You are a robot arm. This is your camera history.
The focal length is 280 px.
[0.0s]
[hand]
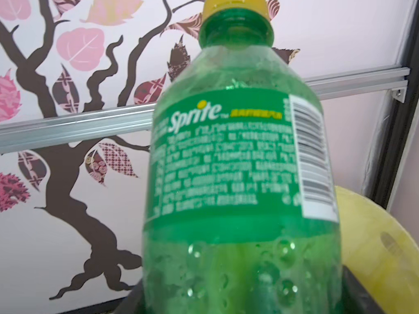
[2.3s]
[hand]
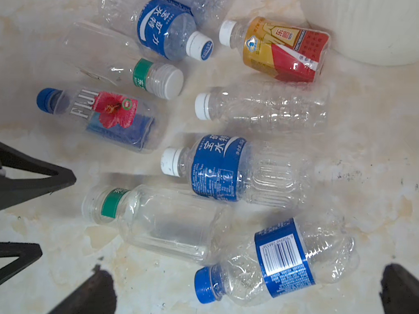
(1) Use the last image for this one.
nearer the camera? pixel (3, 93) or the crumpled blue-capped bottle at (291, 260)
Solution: The crumpled blue-capped bottle at (291, 260).
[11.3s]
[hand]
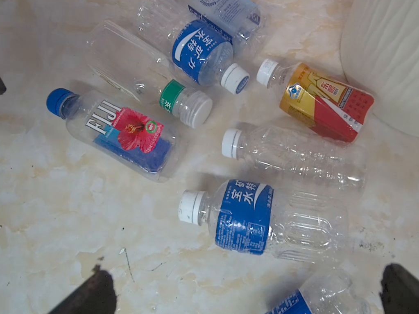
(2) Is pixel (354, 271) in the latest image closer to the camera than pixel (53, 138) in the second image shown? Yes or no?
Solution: Yes.
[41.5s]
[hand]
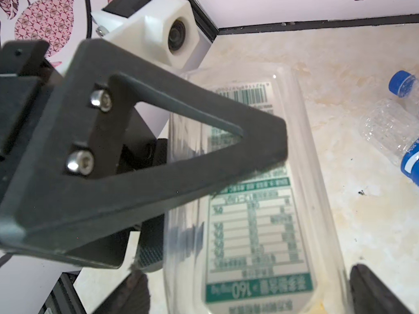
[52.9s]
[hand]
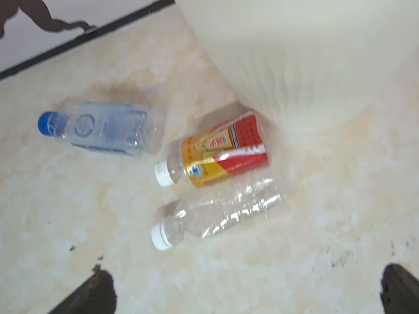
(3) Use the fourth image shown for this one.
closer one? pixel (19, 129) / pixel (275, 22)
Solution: Pixel (19, 129).
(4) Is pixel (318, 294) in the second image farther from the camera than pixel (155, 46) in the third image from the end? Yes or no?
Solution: No.
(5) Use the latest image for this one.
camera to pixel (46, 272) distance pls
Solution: 396 millimetres.
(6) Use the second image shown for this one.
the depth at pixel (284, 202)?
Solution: 311 millimetres.
